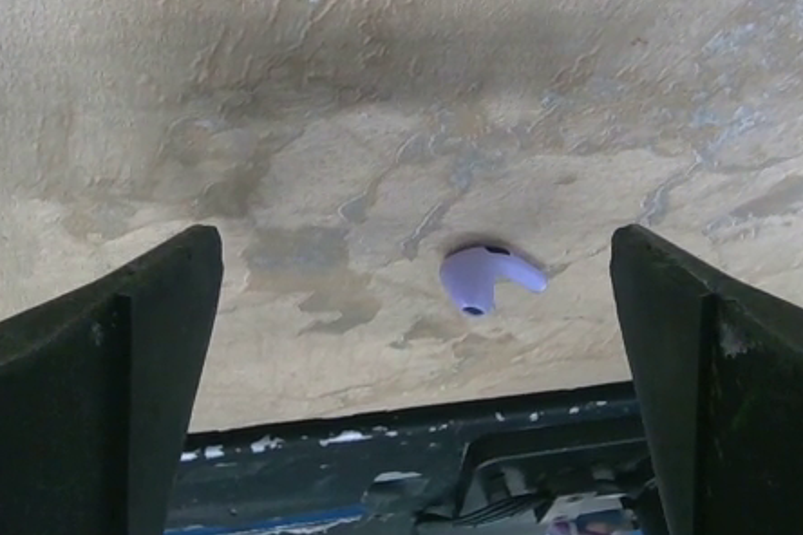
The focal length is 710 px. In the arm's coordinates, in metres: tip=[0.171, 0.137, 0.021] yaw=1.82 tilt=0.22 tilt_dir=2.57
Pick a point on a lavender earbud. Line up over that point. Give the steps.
Lavender earbud: pixel (471, 272)
Spot straight below the gripper: (404, 187)
Offset right in the picture: about 0.014 m
Offset up in the picture: about -0.025 m
Picture right, in the arm's axes = (cos(yaw), sin(yaw)) = (cos(1.82), sin(1.82)) = (-0.247, 0.969)
Picture up, in the arm's axes = (-sin(yaw), cos(yaw)) = (-0.969, -0.247)
Move = offset right * picture right + offset up * picture up = 0.014 * (-0.247, 0.969) + (-0.025) * (-0.969, -0.247) = (0.021, 0.020) m
New position = tip + move = (0.171, 0.137) + (0.021, 0.020) = (0.192, 0.157) m
Distance to move = sqrt(0.021^2 + 0.020^2) = 0.029 m
Lined up to begin with (within 0.02 m)? 0.029 >= 0.02, so no
